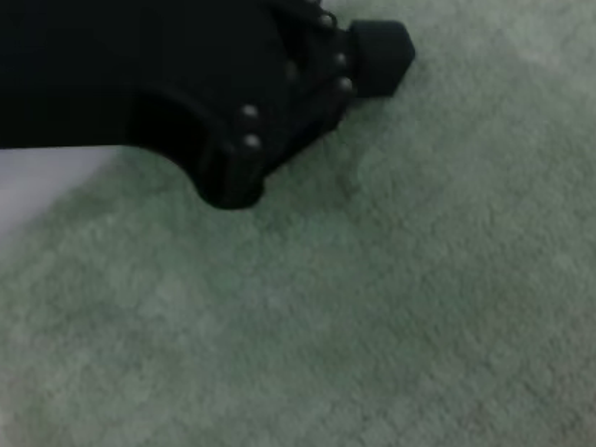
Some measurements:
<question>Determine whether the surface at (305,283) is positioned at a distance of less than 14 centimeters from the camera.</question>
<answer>no</answer>
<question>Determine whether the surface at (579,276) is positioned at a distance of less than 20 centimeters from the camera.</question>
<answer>no</answer>
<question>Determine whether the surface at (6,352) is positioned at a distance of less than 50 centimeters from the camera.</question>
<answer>yes</answer>
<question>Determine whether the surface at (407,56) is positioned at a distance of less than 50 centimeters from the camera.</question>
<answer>yes</answer>
